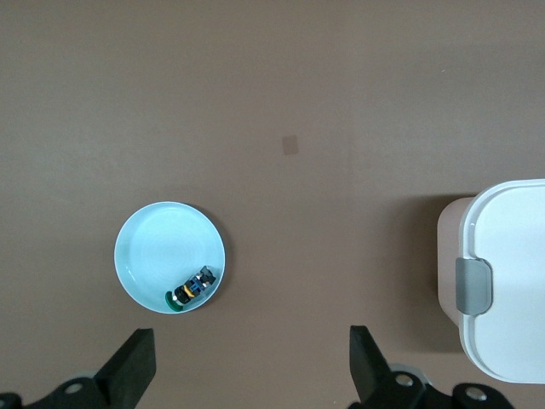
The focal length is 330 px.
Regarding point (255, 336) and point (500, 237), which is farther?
point (255, 336)

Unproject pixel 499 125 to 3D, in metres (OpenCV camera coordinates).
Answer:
(0.348, -0.128, 0.507)

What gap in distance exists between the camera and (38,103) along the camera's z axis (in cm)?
55.7

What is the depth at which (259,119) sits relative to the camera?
53.2 centimetres

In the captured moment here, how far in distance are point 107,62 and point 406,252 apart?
58.1cm

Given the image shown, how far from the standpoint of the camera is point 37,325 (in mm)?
577

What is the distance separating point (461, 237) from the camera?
0.39 m

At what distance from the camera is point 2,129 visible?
1.848 feet

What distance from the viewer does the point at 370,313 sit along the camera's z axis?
1.757 ft

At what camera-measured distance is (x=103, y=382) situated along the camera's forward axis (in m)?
0.11

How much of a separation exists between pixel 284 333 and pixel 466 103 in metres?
0.47

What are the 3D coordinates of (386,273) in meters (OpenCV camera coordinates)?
(0.179, 0.105, 0.531)

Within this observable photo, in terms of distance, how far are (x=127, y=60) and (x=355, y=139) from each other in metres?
0.40

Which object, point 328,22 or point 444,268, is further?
point 328,22

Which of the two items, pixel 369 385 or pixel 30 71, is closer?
pixel 369 385

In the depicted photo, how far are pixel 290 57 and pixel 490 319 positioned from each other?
455 mm

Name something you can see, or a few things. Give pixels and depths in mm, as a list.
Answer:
- blue plate [157,251]: 550 mm

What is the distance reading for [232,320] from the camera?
0.55 meters
